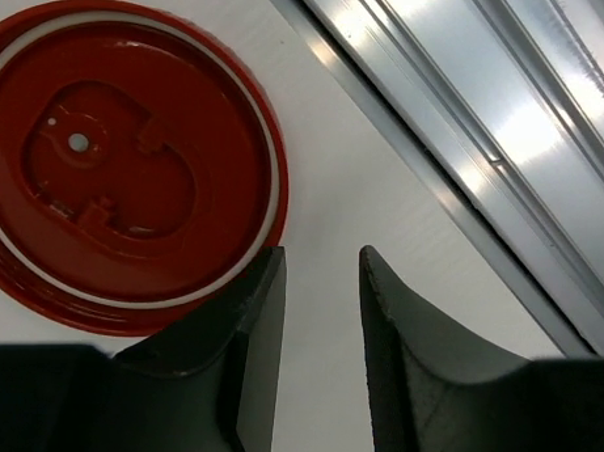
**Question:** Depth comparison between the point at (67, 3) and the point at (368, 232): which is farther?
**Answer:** the point at (368, 232)

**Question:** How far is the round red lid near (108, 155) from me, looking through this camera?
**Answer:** 17.7 centimeters

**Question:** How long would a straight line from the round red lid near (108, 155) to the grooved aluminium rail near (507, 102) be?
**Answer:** 14.0 centimeters

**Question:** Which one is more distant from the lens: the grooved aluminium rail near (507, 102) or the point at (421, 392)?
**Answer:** the grooved aluminium rail near (507, 102)

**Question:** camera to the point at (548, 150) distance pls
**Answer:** 18.0 centimeters

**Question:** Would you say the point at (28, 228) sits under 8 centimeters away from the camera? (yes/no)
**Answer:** no

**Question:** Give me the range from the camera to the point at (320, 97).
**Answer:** 17.4 centimeters

